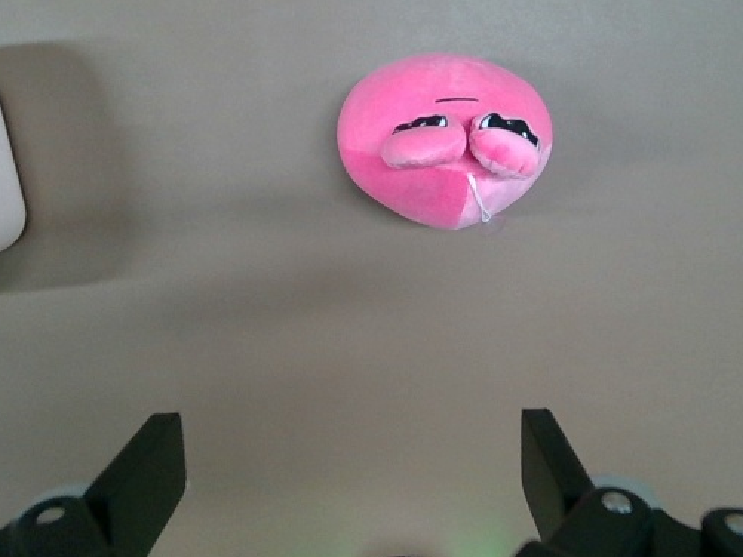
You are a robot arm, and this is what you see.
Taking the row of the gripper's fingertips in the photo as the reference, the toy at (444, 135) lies above it.
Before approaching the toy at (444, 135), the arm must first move 5 cm right and 9 cm up.
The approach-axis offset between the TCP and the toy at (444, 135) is 25 cm.
